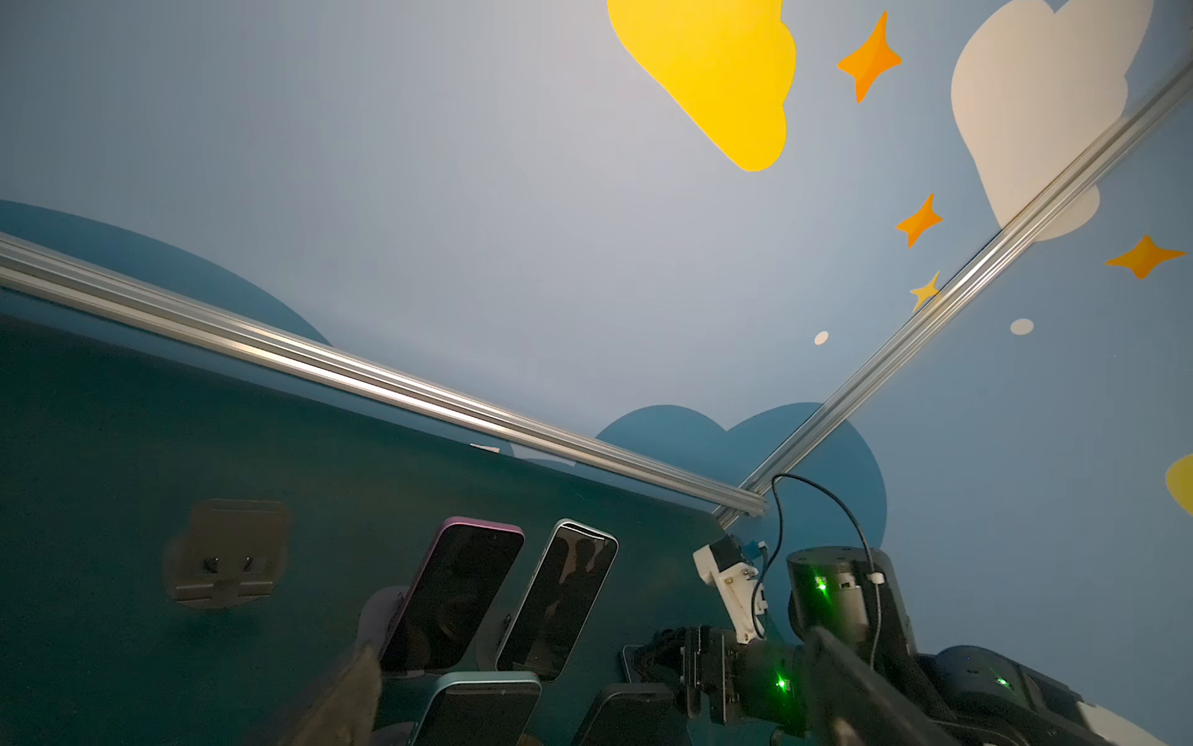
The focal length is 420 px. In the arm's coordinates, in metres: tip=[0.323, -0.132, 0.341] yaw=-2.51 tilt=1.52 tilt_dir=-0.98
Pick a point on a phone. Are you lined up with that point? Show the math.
Phone: at (540, 635)
Where the gripper would land if it went straight down: below the picture
Offset right in the picture ≈ 0.113 m
Offset up in the picture ≈ 0.179 m
Picture right, in the arm's axes = (cos(yaw), sin(yaw)) = (cos(-2.51), sin(-2.51)) = (-0.807, -0.590)
Picture up, in the arm's axes = (-sin(yaw), cos(yaw)) = (0.590, -0.807)
Move = offset right × picture right + offset up × picture up = 0.113 × (-0.807, -0.590) + 0.179 × (0.590, -0.807) = (0.014, -0.211) m
New position = tip + move = (0.323, -0.132) + (0.014, -0.211) = (0.337, -0.343) m
Length of the move = √(0.014² + (-0.211)²) = 0.211 m
Lined up (within 0.02 m)? 0.211 ≥ 0.02, so no
